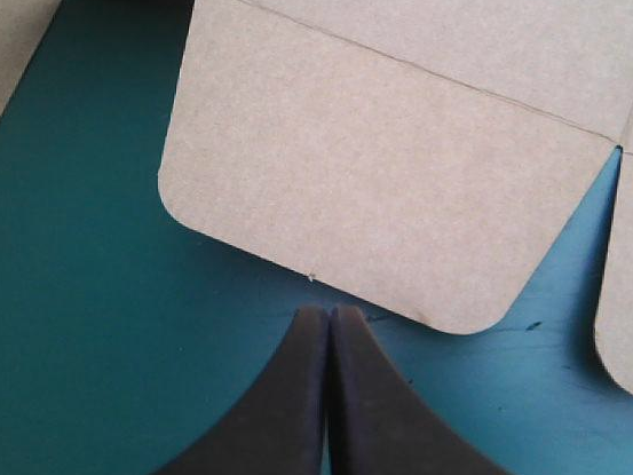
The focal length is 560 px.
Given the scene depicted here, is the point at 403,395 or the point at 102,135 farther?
the point at 102,135

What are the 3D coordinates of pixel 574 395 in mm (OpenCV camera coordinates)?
(91, 56, 205)

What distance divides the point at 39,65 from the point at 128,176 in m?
0.08

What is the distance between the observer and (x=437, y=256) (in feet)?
0.71

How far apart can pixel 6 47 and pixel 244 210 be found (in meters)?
0.17

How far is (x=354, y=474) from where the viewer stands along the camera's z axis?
6.7 cm

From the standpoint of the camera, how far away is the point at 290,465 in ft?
0.22

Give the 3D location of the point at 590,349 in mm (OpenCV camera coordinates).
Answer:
(98, 40, 207)

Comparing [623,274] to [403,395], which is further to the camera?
[623,274]

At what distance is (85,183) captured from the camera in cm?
25.9

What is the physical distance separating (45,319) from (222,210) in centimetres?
10.0

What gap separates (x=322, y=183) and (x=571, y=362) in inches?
4.39

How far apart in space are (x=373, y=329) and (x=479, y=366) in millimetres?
41

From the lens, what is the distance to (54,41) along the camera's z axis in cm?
27.7

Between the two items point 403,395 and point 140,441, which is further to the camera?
point 140,441

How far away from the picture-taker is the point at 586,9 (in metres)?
0.23

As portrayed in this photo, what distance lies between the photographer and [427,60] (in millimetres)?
231

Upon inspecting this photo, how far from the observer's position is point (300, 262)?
214 millimetres

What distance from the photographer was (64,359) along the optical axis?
24.5cm

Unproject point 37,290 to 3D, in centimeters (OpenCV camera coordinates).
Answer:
(-12.2, 2.3, 25.3)

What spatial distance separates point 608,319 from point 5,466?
9.58 inches
